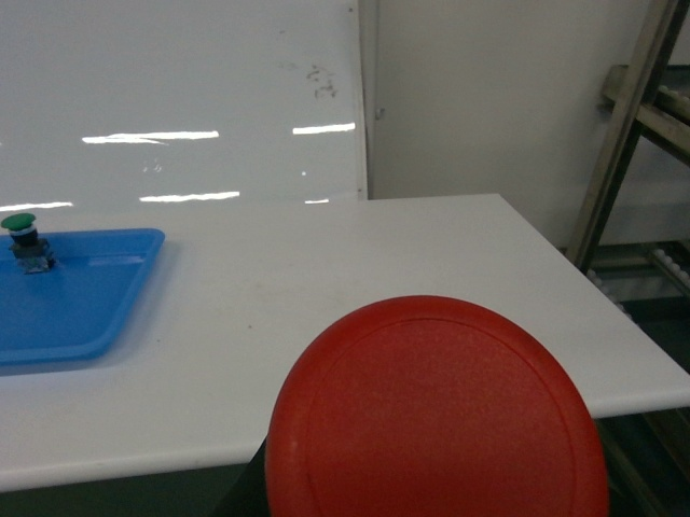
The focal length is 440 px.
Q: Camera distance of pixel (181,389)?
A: about 16.8 in
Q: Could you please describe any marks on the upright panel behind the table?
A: The panel has some small, dark smudges near its upper right, along with bright streaks of reflected light.
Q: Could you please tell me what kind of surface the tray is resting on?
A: It is resting on a plain white tabletop.
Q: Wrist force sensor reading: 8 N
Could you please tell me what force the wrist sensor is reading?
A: The wrist force sensor is reading 8 N.
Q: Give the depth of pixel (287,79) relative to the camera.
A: about 29.7 in
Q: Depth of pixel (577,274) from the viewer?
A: about 24.3 in
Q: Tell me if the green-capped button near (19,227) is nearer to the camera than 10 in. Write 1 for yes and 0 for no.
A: 0
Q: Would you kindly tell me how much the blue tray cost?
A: I'm sorry, but the photo can't show how much the tray cost.
